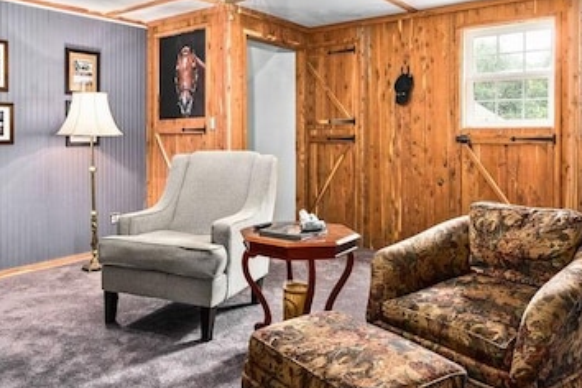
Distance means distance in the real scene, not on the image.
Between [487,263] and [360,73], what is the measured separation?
324cm

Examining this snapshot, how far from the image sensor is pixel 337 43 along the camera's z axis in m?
5.59

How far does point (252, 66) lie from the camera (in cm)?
665

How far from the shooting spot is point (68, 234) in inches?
192

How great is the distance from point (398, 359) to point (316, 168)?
4222 mm

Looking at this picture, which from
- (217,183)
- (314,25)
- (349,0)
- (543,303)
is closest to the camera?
(543,303)

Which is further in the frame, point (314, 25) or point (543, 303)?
point (314, 25)

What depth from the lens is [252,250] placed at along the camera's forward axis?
9.32 feet

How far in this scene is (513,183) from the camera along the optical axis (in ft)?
15.2

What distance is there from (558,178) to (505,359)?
296cm

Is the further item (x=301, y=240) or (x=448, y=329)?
(x=301, y=240)

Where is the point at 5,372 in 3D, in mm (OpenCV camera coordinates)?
(-1402, 866, 2579)

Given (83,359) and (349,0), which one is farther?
(349,0)

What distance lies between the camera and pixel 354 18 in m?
5.29

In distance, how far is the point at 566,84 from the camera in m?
4.33

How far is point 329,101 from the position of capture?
572 centimetres

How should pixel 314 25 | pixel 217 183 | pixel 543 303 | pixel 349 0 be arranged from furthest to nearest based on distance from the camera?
pixel 314 25 > pixel 349 0 > pixel 217 183 > pixel 543 303

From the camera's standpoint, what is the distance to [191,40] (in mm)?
5055

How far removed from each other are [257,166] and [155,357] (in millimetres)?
1492

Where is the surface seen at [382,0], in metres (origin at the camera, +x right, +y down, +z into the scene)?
(0.82, -1.75, 4.57)

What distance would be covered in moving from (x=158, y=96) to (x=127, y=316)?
2718 millimetres

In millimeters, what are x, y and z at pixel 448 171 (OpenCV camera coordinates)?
(1480, -226, 4966)

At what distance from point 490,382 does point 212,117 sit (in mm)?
3584
